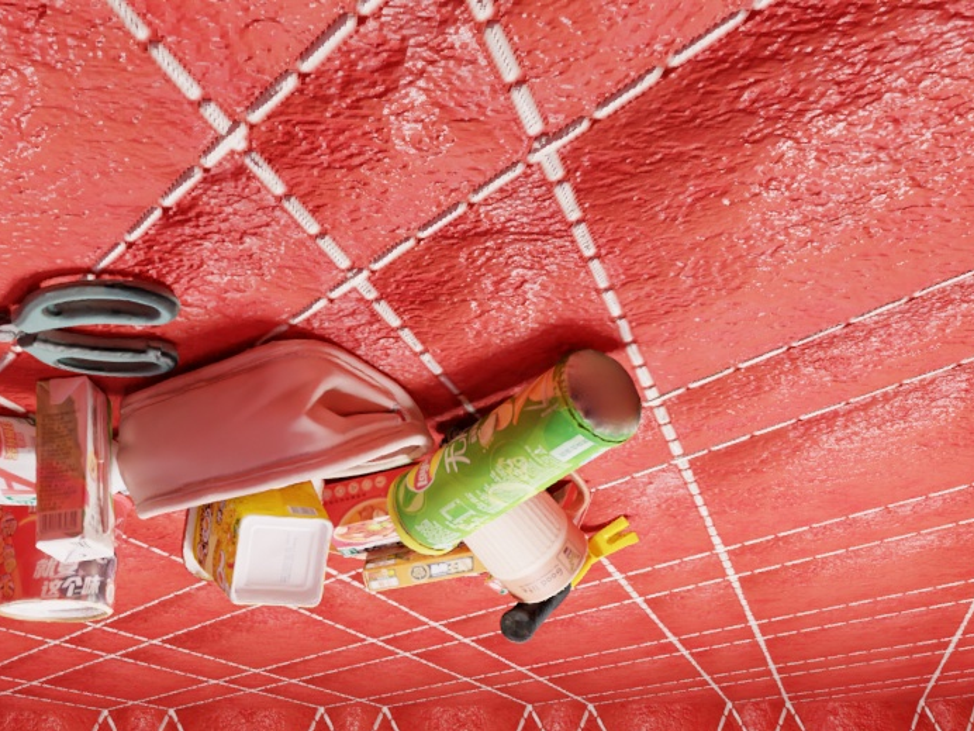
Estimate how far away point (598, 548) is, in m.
1.236
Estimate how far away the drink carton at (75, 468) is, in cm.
90.6
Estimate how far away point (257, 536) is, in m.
0.998
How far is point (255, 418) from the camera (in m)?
0.906
